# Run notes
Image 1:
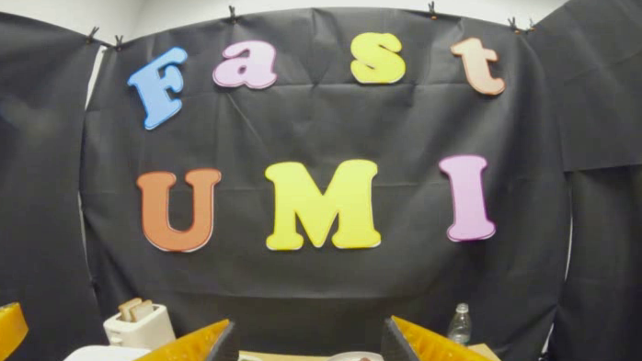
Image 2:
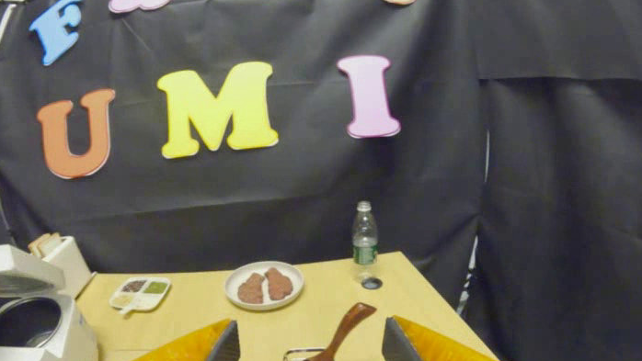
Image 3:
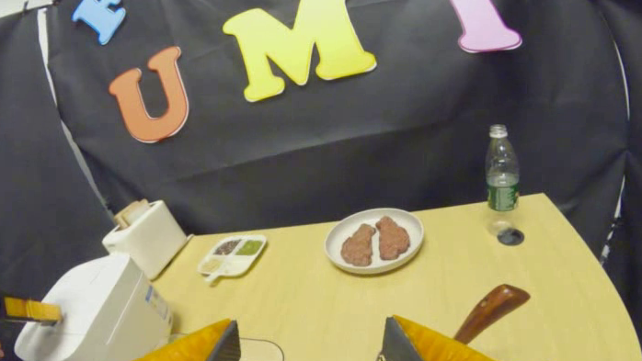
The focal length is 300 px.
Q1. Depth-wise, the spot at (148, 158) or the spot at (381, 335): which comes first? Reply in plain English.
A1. The spot at (381, 335), by the look of it.

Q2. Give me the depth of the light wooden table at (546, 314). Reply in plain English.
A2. Depth: 10.7 inches.

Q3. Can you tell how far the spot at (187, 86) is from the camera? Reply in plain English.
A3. The camera is 29.3 inches from the spot at (187, 86).

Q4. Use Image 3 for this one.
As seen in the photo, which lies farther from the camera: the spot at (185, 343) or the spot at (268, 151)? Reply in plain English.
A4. The spot at (268, 151) is more distant.

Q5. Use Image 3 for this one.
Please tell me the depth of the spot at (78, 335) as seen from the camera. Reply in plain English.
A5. 8.9 inches from the camera.

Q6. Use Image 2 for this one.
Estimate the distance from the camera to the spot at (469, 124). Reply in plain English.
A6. The depth is 37.3 inches.

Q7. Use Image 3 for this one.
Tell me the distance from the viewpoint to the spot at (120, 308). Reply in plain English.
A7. Roughly 12.4 inches from the viewpoint.

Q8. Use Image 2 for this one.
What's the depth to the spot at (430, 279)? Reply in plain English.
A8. The camera is 40.4 inches from the spot at (430, 279).

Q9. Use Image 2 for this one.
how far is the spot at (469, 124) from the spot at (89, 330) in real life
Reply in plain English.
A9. About 49.3 inches apart.

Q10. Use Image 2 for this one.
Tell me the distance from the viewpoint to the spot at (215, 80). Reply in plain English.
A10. That's 31.9 inches.

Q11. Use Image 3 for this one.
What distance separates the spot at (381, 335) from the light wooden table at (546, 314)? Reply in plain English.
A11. They're about 9.4 inches apart.

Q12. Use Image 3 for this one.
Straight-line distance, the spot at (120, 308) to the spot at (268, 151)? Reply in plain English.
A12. I get 22.2 inches.

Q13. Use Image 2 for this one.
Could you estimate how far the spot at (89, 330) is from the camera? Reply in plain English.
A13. Approximately 14.1 inches.

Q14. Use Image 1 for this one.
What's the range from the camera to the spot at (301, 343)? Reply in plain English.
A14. 31.4 inches.

